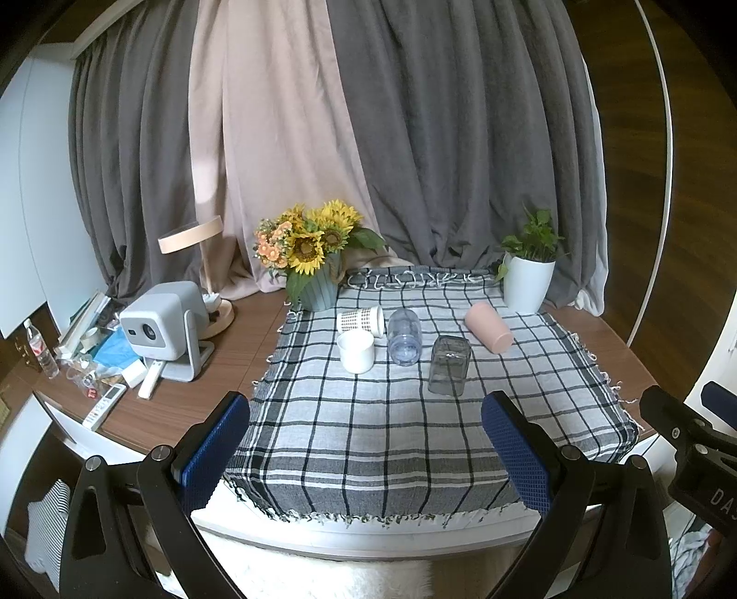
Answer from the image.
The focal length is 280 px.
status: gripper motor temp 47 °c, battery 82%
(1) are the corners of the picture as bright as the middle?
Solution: no, the corners are darker than the middle.
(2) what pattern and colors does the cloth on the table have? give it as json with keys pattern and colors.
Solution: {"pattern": "checked", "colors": ["black", "white", "grey"]}
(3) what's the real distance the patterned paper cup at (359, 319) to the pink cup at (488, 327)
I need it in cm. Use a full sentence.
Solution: From the patterned paper cup at (359, 319) to the pink cup at (488, 327) it is 27.1 centimetres.
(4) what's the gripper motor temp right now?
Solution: 47 °c
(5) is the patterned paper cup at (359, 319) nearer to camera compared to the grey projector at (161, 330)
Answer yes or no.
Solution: No
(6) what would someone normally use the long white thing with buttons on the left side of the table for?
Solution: it looks like a remote, so it'd be used to control a device from a distance.
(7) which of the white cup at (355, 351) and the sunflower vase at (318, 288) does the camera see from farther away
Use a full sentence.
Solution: Depth comparison of the white cup at (355, 351) and the sunflower vase at (318, 288): the farther is the sunflower vase.
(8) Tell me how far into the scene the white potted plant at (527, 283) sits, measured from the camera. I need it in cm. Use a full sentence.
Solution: Measured from the camera, the white potted plant at (527, 283) is 61.3 centimetres away.
